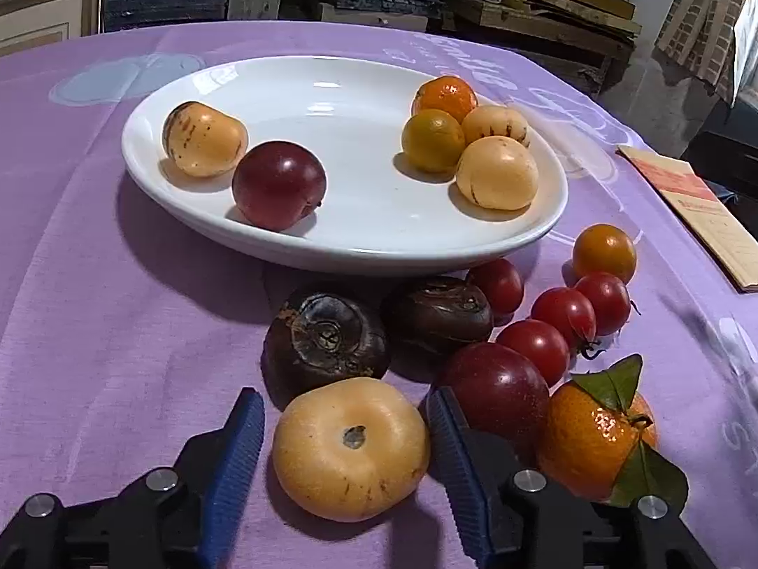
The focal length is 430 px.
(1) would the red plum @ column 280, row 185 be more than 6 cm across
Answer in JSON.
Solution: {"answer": false}
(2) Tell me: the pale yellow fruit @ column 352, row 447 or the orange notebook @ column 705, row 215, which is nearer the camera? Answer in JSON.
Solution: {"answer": "pale yellow fruit"}
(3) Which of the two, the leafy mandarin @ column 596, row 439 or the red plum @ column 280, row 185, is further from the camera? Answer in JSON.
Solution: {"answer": "red plum"}
